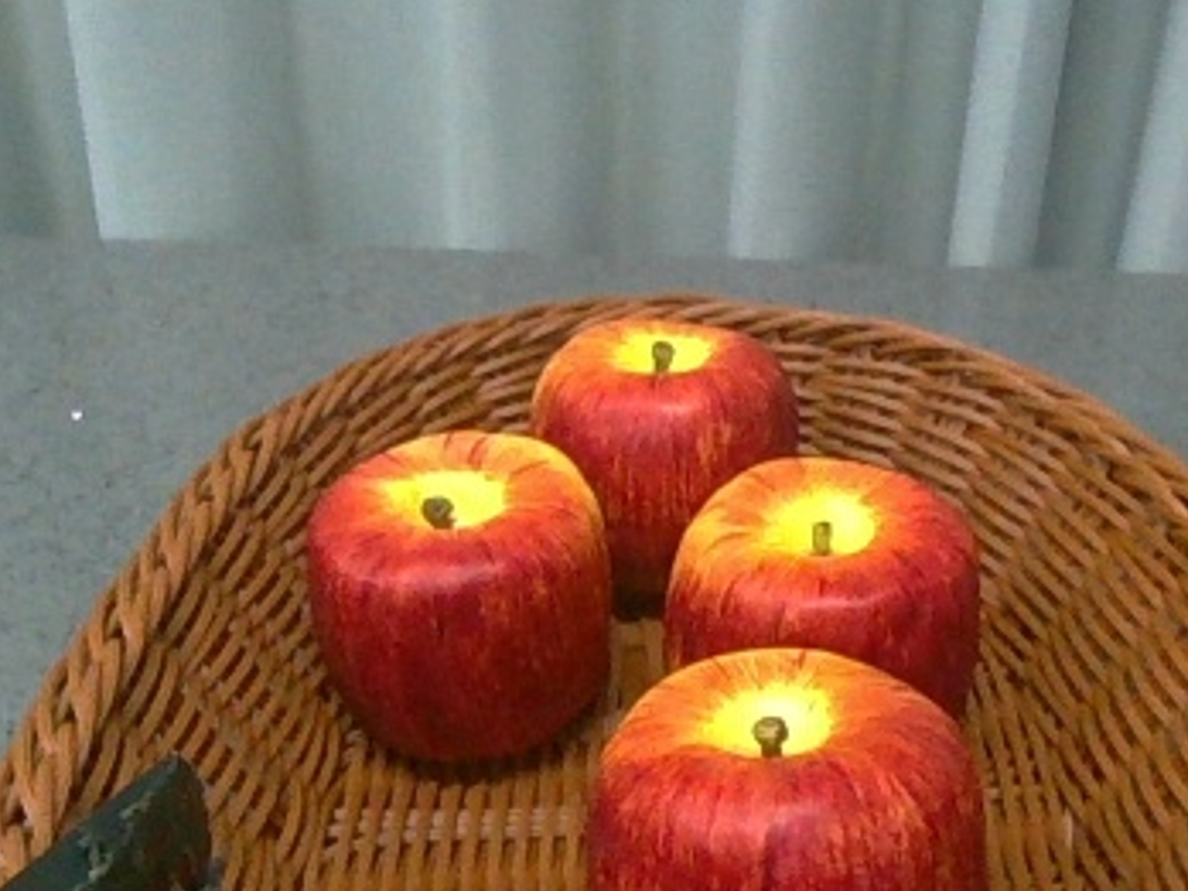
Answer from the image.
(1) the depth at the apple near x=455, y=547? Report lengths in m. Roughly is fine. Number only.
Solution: 0.28
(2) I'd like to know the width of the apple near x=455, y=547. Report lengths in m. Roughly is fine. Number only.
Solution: 0.06
